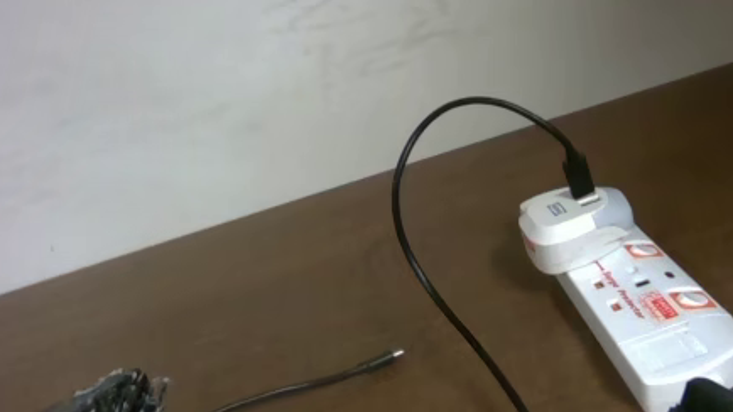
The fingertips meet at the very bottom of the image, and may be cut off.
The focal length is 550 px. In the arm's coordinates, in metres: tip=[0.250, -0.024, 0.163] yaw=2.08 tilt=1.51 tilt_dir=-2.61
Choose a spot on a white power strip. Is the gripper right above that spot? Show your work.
White power strip: at (673, 340)
Spot straight below the gripper: below the image
Offset right in the image ≈ 0.093 m
Offset up in the image ≈ 0.151 m
Image right, in the arm's axes = (cos(yaw), sin(yaw)) = (cos(2.08), sin(2.08)) = (-0.487, 0.873)
Image up, in the arm's axes = (-sin(yaw), cos(yaw)) = (-0.873, -0.487)
Move = offset right × image right + offset up × image up = 0.093 × (-0.487, 0.873) + 0.151 × (-0.873, -0.487) = (-0.177, 0.008) m
Target = tip + move = (0.250, -0.024) + (-0.177, 0.008) = (0.073, -0.016) m
Distance to move = √((-0.177)² + 0.008²) = 0.177 m
Lined up (within 0.02 m)? 0.177 ≥ 0.02, so no
